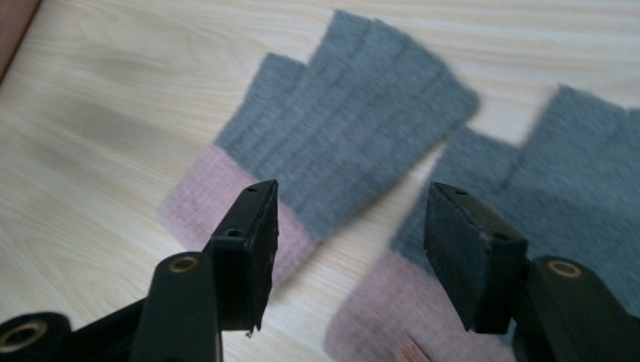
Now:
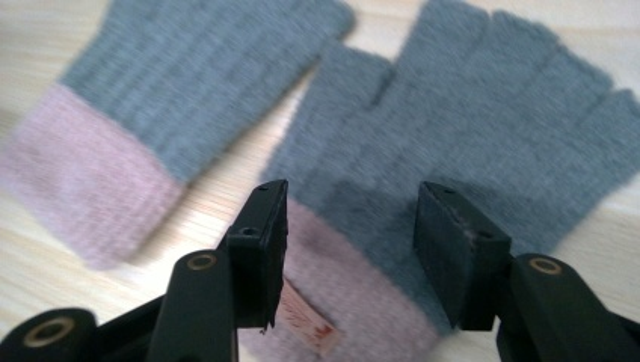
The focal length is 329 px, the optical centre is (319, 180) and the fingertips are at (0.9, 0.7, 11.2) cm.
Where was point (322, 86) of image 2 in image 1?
[450, 166]
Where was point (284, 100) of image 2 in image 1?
[411, 174]
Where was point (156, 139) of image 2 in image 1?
[294, 200]
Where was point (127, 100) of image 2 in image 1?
[270, 163]
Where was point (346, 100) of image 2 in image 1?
[475, 182]
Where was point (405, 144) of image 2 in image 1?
[537, 231]
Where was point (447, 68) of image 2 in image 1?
[578, 160]
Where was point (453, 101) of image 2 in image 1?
[585, 193]
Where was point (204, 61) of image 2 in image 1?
[339, 133]
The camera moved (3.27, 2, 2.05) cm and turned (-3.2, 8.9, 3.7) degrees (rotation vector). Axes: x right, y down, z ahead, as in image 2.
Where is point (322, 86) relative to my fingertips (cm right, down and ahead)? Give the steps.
Match in image 1: (450, 166)
Lens distortion: small
Corrected for the turn = (450, 166) rotated by (3.2, -8.9, -3.7) degrees = (393, 142)
Parallax in x = 393 - 322 = 71 px
Pixels from centre = 393 - 319 = 74 px
Depth = (focal length * move right - pixels from centre * move ahead) / parallax = (329 * 3.27 - 74 * 2.05) / 71 = (1075.83 - 151.7) / 71 = 924.13 / 71 = 13.0 cm
Right of the camera = (x - centre x) * depth / focal length = (322 - 319) * 13.0 / 329 = 0.1 cm
Down from the camera = (y - centre y) * depth / focal length = (86 - 180) * 13.0 / 329 = -3.7 cm
Offset = (right, down, depth) - fingertips = (0.1, -3.7, 13.0) - (0.9, 0.7, 11.2) = (-0.8, -4.4, 1.8) cm
Would the fingertips close on that exact spot? no
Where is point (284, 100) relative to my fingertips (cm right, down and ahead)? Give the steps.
Match in image 1: (411, 174)
Lens distortion: small
Corrected for the turn = (411, 174) rotated by (3.2, -8.9, -3.7) degrees = (357, 152)
Parallax in x = 357 - 284 = 73 px
Pixels from centre = 357 - 319 = 38 px
Depth = (focal length * move right - pixels from centre * move ahead) / parallax = (329 * 3.27 - 38 * 2.05) / 73 = (1075.83 - 77.9) / 73 = 997.93 / 73 = 13.7 cm
Right of the camera = (x - centre x) * depth / focal length = (284 - 319) * 13.7 / 329 = -1.5 cm
Down from the camera = (y - centre y) * depth / focal length = (100 - 180) * 13.7 / 329 = -3.3 cm
Offset = (right, down, depth) - fingertips = (-1.5, -3.3, 13.7) - (0.9, 0.7, 11.2) = (-2.4, -4.0, 2.5) cm
Would the fingertips close on that exact spot? no
